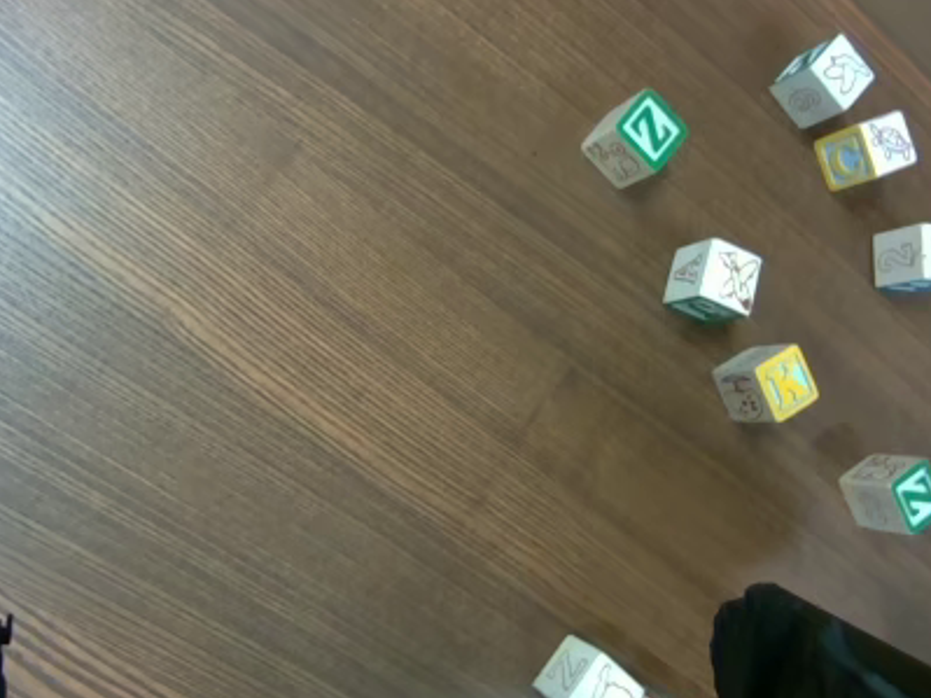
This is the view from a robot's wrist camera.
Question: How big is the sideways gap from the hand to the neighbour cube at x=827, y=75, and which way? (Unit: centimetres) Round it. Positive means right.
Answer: 23

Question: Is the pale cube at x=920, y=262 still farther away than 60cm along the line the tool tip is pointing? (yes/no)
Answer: no

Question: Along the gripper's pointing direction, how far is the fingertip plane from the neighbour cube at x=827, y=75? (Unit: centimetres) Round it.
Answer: 34

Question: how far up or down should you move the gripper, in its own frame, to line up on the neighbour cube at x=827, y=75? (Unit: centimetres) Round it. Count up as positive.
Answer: 3

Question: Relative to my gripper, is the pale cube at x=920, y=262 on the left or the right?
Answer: right

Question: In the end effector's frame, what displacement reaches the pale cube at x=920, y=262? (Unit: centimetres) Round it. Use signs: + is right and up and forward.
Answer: [29, -6, 31]

